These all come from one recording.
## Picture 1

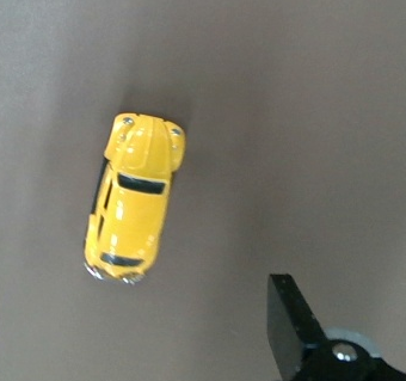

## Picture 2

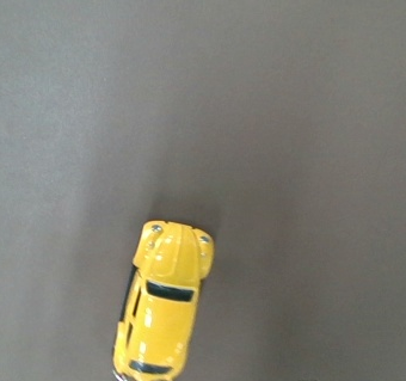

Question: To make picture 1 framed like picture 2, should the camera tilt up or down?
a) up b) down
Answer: a)

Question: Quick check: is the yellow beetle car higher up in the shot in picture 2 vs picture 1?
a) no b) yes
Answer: a)

